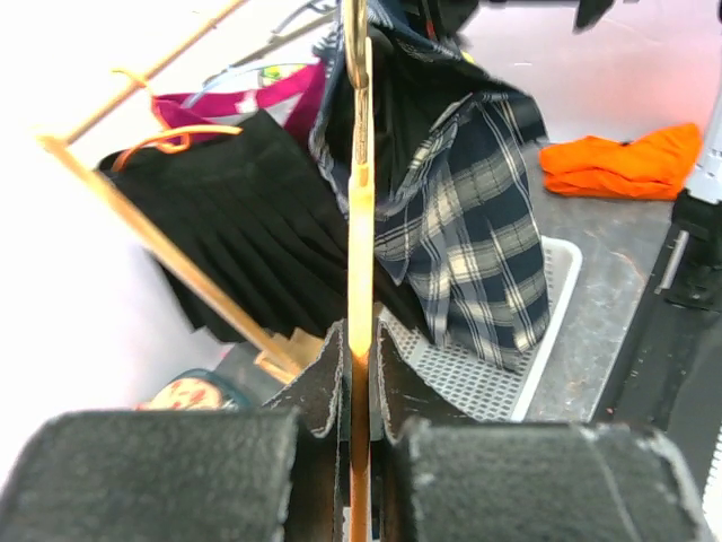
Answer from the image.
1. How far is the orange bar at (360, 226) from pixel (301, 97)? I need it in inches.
18.6in.
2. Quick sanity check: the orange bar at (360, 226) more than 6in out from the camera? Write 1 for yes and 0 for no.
0
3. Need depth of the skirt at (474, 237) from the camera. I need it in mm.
493mm.
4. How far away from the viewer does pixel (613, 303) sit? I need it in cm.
69.6cm.
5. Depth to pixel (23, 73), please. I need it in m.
0.641m.
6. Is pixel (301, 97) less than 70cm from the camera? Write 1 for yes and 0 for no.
1
